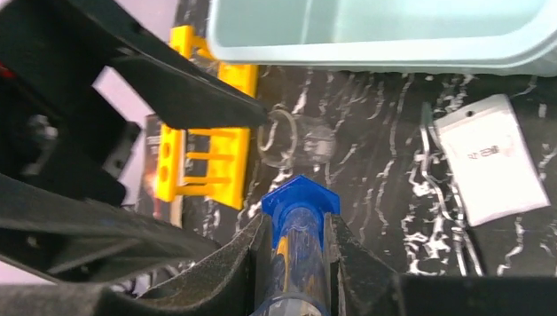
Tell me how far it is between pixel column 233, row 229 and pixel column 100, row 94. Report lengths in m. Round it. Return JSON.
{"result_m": 0.37}
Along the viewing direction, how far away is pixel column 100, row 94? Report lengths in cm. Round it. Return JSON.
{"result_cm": 23}
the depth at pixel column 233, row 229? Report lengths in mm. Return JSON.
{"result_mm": 563}
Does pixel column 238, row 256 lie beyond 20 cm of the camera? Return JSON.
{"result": false}
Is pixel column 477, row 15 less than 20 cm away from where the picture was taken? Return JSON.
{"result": false}
